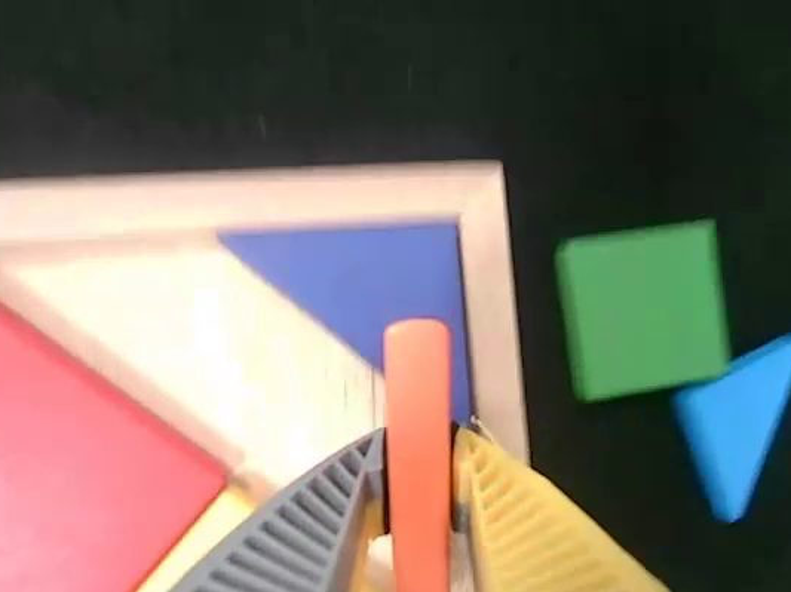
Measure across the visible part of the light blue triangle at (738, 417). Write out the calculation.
Real span ~ 2.5 cm
Opposite edges: (678, 394), (774, 431)
Apparent span = sqrt((774 - 678)**2 + (431 - 394)**2) = 103 px
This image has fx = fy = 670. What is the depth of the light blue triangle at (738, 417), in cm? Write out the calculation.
Distance from the camera = focal length * real span / apparent span = 670 * 2.5 / 103 = 16.3 cm
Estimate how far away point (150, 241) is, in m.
0.14
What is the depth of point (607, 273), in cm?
14.8
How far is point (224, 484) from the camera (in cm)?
13.5
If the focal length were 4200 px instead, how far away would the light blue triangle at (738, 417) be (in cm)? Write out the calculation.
Distance from the camera = focal length * real span / apparent span = 4200 * 2.5 / 103 = 101.9 cm
